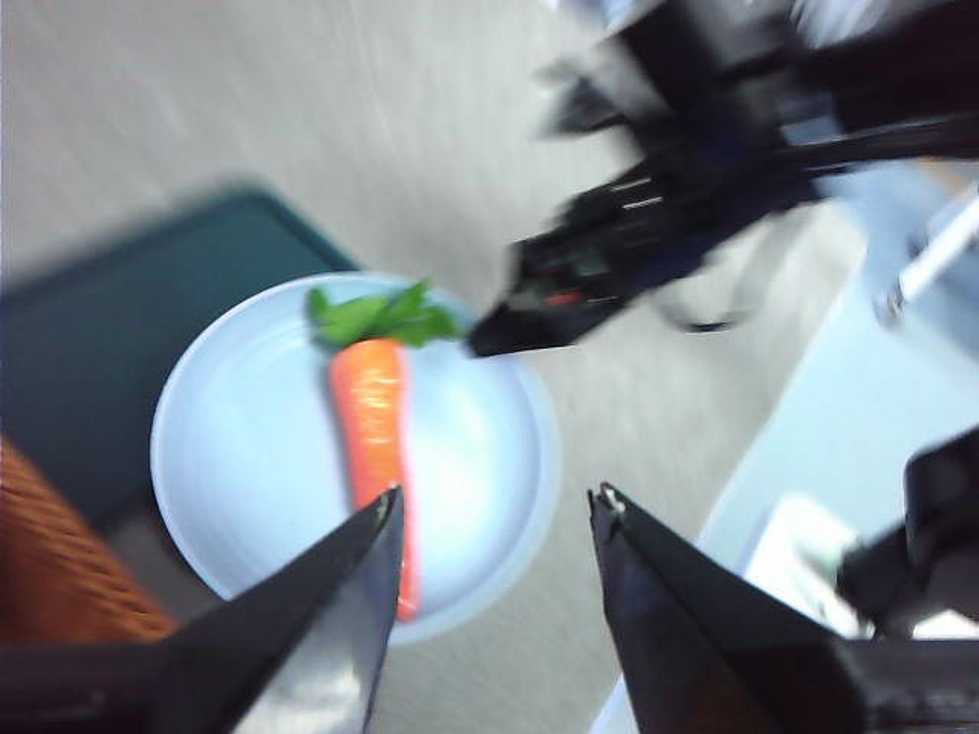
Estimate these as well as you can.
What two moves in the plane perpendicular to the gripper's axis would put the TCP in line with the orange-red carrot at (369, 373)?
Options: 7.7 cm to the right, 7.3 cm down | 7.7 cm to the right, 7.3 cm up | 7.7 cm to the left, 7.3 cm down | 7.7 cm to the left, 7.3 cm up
7.7 cm to the left, 7.3 cm down
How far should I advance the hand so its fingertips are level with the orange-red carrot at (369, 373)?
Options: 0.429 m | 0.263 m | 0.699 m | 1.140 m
0.263 m
